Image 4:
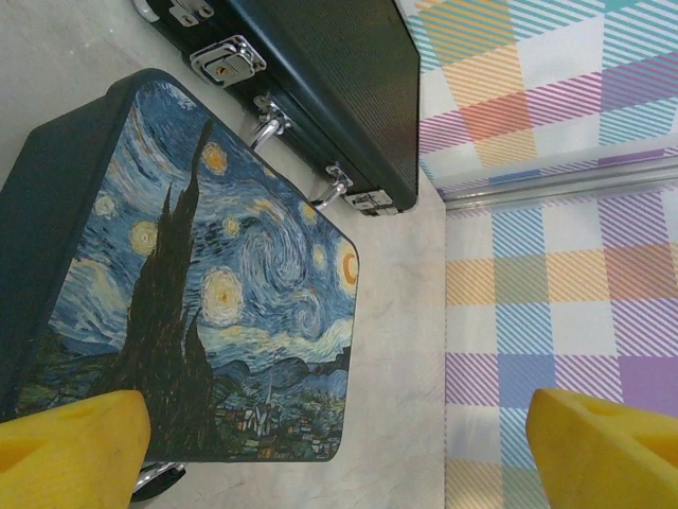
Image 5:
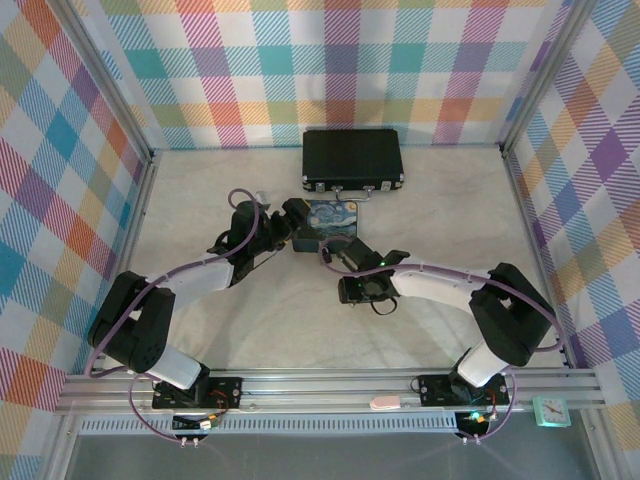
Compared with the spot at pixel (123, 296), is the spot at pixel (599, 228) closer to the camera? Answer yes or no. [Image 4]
no
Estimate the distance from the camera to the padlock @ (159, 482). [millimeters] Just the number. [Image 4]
182
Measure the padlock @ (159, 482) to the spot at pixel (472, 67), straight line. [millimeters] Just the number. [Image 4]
537
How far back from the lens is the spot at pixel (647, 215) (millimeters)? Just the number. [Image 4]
671
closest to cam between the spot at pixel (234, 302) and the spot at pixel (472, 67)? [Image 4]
spot at pixel (234, 302)
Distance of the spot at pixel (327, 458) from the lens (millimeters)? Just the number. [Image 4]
219
